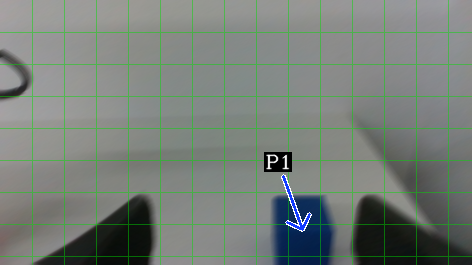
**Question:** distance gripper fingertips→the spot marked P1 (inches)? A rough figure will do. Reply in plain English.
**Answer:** Something like 8in.

